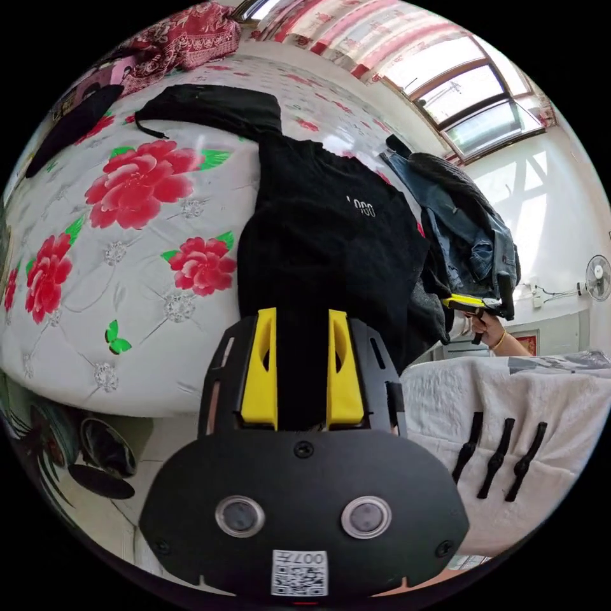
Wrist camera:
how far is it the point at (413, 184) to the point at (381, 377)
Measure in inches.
Best guess: 35.5 inches.
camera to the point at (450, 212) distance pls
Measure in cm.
I'd estimate 55.0 centimeters.
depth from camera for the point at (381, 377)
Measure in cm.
The depth is 7.5 centimeters.
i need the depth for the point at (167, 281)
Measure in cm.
About 15.5 centimeters from the camera.
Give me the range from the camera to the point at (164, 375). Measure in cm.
Around 13.6 centimeters.
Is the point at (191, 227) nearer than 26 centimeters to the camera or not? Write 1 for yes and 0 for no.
1
